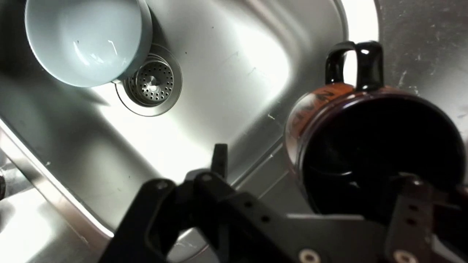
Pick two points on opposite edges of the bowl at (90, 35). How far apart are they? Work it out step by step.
True size ≈ 17.4 cm
Edges: (29, 43), (150, 43)
Size in pixels = 150 - 29 = 121 px
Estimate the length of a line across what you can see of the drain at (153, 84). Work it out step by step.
True size ≈ 10.9 cm
Edges: (130, 109), (176, 61)
Size in pixels = √((176 - 130)² + (109 - 61)²) = 66 px
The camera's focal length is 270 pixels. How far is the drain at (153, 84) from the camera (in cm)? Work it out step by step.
Depth = focal length × true size / size in pixels = 270 × 10.9 / 66 = 44.6 cm
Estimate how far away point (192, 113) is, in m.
0.42
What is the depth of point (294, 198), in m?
0.27
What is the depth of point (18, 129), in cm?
33.1
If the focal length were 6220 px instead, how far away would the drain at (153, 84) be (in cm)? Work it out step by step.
Depth = focal length × true size / size in pixels = 6220 × 10.9 / 66 = 1027.2 cm
